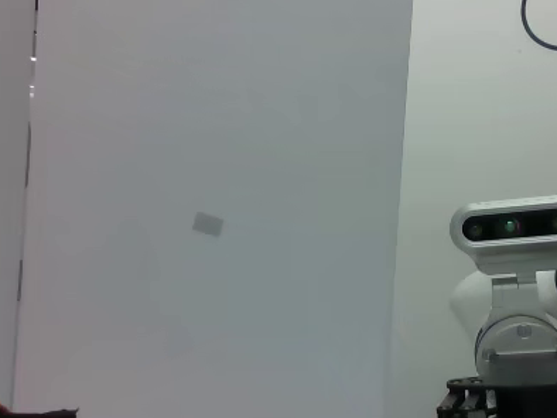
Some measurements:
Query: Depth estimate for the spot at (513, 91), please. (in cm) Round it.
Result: Approx. 208 centimetres.
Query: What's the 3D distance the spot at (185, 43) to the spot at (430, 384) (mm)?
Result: Approx. 1450 millimetres.
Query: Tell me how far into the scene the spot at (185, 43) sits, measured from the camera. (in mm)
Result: Approx. 922 millimetres.
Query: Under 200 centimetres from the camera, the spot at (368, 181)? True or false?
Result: True.
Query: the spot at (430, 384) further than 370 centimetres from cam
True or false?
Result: False.
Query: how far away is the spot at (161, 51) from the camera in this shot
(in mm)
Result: Approx. 924 millimetres.
